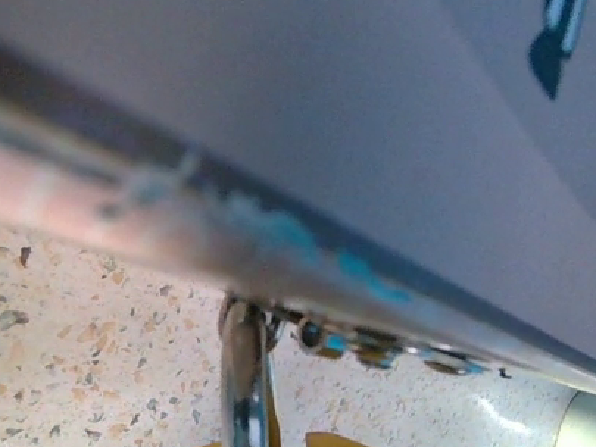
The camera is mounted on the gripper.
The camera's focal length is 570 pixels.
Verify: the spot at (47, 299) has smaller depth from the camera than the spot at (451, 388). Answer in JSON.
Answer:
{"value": true}
